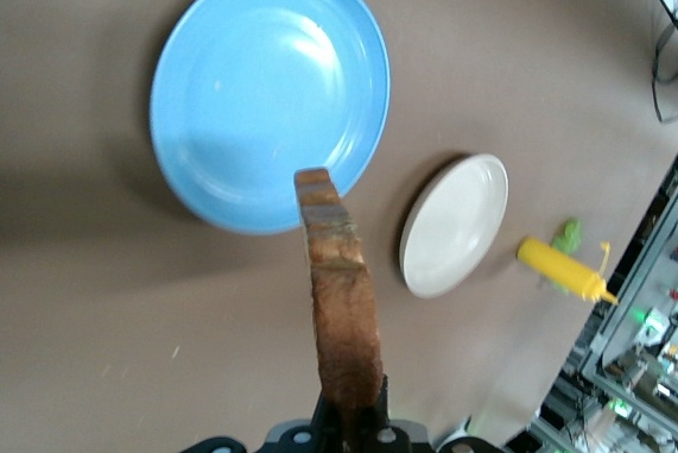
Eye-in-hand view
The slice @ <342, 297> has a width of 1.7 centimetres.
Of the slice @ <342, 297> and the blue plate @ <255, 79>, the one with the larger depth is the blue plate.
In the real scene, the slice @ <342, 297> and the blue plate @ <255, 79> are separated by 25.6 centimetres, point to point.
